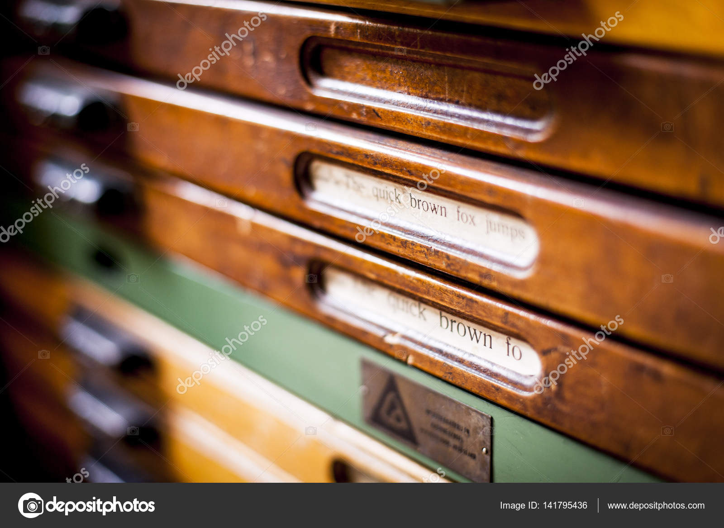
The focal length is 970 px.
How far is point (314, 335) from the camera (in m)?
0.53
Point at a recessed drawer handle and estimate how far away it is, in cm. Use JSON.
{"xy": [112, 414], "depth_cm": 68.3}
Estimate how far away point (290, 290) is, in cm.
52.8
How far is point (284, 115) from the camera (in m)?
0.50
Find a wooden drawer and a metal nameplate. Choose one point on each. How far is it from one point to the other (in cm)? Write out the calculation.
Wooden drawer: pixel (573, 404), depth ≈ 42.3 cm
Metal nameplate: pixel (429, 422), depth ≈ 48.7 cm
Gap in the image plane ≈ 6.2 cm
Depth gap = 48.7 - 42.3 = 6.4 cm
Distance = sqrt(gap in the image plane^2 + depth gap^2) = sqrt(6.2^2 + 6.4^2) = 8.9 cm
